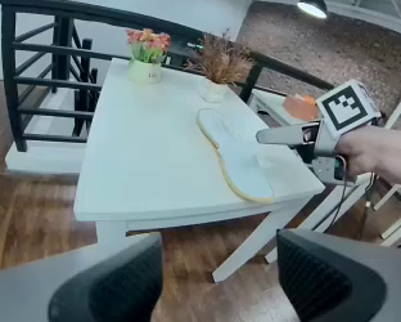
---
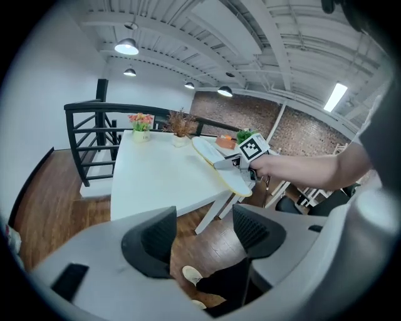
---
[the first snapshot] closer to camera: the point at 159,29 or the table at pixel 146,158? The table at pixel 146,158
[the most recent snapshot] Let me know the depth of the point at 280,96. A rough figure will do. Approximately 2458 millimetres
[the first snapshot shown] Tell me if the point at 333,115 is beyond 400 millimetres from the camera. No
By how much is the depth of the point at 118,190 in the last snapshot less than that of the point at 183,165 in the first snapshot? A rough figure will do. 160 millimetres
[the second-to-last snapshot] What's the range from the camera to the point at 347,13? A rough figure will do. Approximately 2736 millimetres
